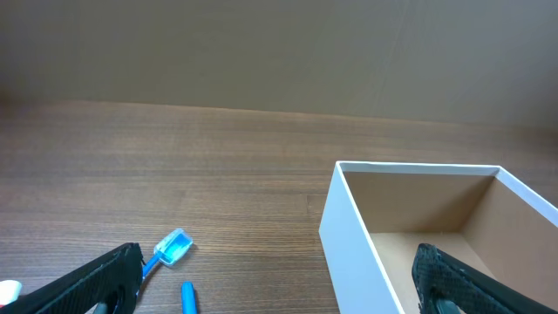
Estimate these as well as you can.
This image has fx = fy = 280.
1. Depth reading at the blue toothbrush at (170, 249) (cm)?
28.3cm
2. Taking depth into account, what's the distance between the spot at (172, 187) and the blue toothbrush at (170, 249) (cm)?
11.5cm
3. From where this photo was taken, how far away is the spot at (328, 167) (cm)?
45.5cm
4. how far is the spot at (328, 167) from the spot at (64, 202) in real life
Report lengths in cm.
36.0cm
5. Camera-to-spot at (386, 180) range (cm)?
29.5cm
